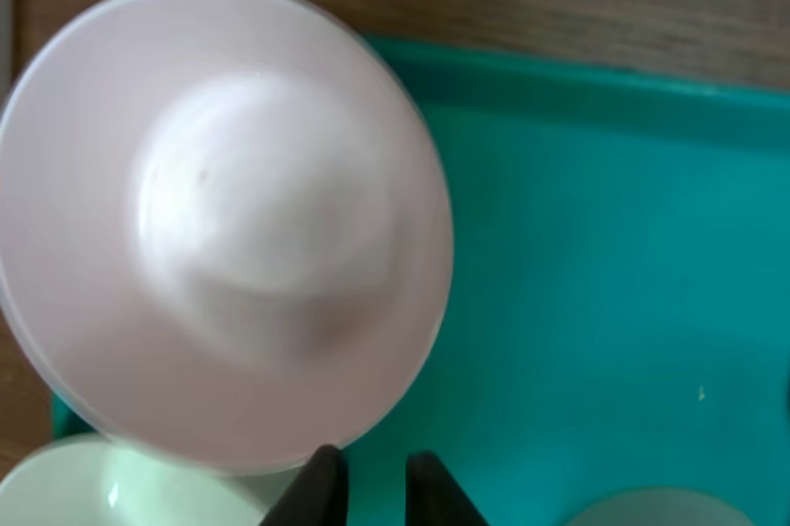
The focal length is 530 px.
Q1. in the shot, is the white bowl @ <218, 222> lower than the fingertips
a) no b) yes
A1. a)

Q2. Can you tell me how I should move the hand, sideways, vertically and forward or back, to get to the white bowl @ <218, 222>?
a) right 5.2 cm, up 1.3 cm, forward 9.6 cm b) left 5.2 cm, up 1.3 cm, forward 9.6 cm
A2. b)

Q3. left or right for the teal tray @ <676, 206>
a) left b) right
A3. b)

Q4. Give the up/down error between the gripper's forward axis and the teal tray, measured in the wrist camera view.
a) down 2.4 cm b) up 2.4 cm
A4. b)

